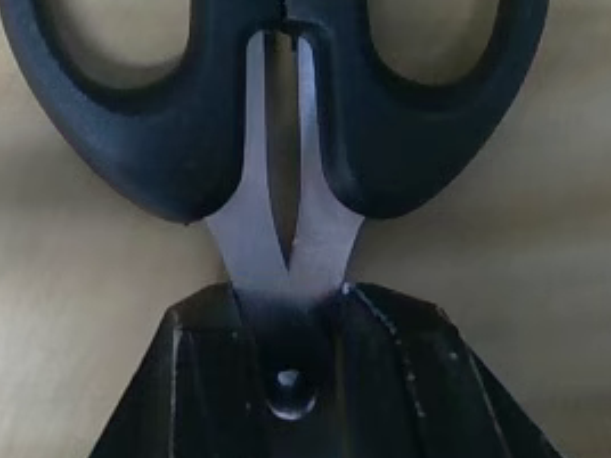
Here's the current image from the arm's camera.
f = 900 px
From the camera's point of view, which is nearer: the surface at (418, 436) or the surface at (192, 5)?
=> The surface at (418, 436).
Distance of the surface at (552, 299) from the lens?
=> 11.9 centimeters.
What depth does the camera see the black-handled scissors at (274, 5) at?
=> 10.2 centimeters.
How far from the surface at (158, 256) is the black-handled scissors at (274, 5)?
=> 3.4 centimeters.
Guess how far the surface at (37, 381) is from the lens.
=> 10.9 centimeters.
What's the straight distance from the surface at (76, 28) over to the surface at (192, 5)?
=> 1.7 centimeters.
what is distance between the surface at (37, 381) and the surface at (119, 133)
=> 3.4 centimeters.
